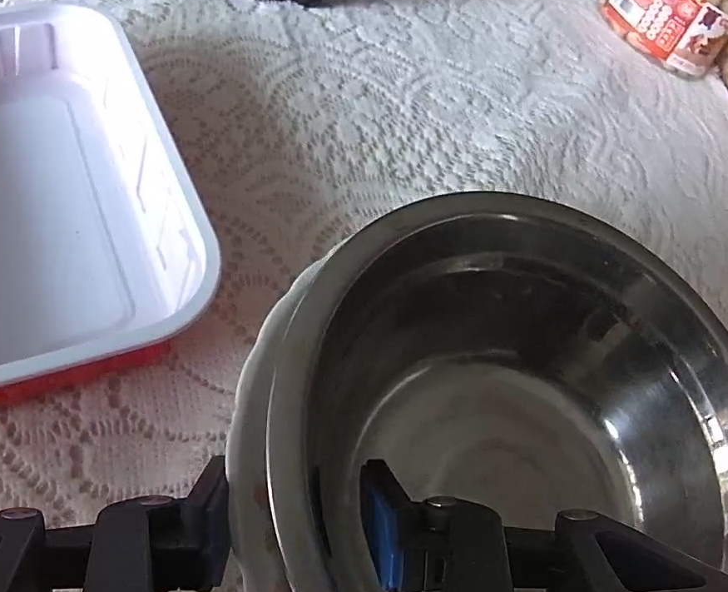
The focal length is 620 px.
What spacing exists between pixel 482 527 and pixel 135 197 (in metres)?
0.183

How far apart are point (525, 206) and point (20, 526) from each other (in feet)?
0.506

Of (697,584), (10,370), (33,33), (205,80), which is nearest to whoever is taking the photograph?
(697,584)

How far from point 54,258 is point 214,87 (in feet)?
0.402

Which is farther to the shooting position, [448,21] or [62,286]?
[448,21]

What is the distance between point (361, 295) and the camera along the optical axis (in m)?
0.153

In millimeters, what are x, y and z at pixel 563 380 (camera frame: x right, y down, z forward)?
(69, 28, 204)

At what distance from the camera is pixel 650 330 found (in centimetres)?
19.1

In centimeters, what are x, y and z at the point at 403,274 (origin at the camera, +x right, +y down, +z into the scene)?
(1.1, -0.6, 16.8)

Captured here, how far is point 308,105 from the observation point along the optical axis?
0.947ft

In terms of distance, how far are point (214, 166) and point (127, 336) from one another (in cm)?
11.4

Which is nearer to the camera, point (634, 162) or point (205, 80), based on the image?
point (205, 80)

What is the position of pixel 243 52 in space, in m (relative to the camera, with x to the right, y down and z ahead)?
(-0.060, -0.126, 0.300)

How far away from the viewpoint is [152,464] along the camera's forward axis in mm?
172

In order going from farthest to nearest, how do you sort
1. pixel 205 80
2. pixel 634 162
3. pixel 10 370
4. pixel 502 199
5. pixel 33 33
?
1. pixel 634 162
2. pixel 205 80
3. pixel 33 33
4. pixel 502 199
5. pixel 10 370

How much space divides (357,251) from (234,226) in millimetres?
97

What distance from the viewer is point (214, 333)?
0.672 ft

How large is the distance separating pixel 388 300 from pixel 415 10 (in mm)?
290

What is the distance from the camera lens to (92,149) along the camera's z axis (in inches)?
9.16

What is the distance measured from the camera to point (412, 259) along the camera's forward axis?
0.166 metres

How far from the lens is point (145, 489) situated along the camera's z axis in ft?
0.547

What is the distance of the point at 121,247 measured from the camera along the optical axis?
211 millimetres

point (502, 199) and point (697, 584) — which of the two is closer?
point (697, 584)
